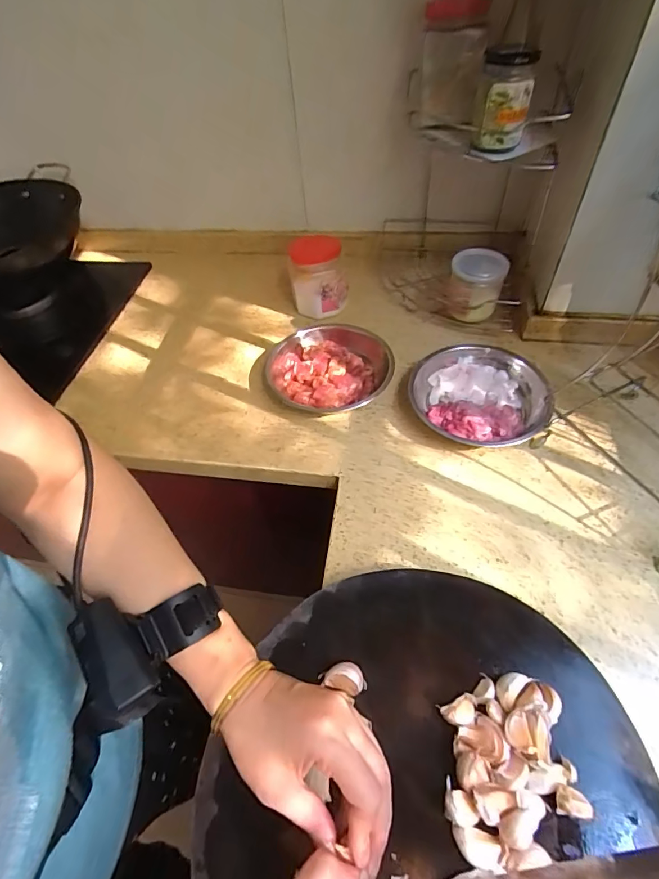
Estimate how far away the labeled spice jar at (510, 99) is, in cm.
56.1
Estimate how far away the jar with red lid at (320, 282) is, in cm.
79.5
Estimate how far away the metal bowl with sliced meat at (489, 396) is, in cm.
64.3
